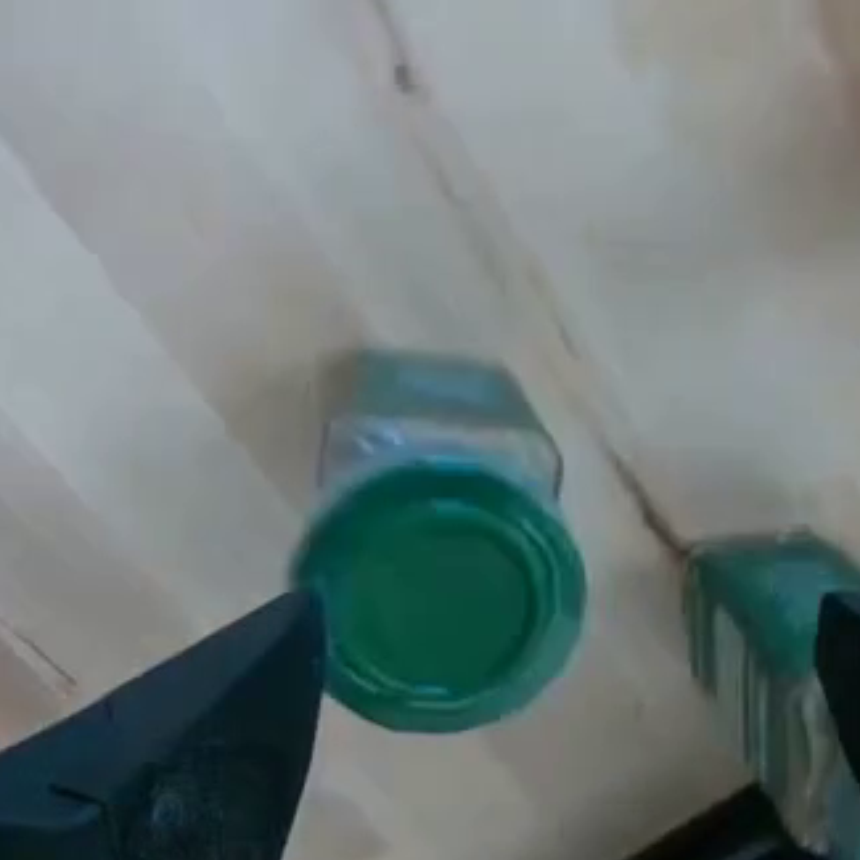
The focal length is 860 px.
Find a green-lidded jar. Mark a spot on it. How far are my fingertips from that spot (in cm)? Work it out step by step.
Where the fingertips would meet: at (575, 627), depth ~ 10.9 cm
Green-lidded jar: at (440, 567), depth ~ 12.5 cm
Forward = object depth - fingertip depth = 12.5 - 10.9 = 1.6 cm
Right of the fingertips ~ -1.8 cm
Down from the fingertips ~ -0.6 cm
Distance = sqrt(forward**2 + right**2 + down**2) = sqrt(1.6**2 + (-1.8)**2 + (-0.6)**2) = 2.5 cm
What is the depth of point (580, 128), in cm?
20.9
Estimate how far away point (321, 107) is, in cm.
20.2
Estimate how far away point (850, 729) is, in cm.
9.7
